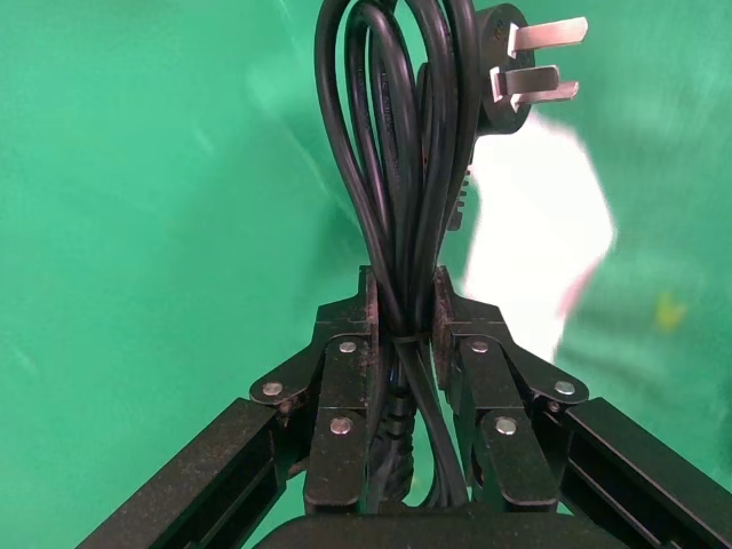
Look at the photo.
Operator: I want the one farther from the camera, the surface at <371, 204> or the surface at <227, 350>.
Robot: The surface at <227, 350>
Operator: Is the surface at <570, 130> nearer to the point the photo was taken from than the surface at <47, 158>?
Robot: Yes
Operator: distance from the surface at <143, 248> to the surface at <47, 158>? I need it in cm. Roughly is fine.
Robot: 8 cm
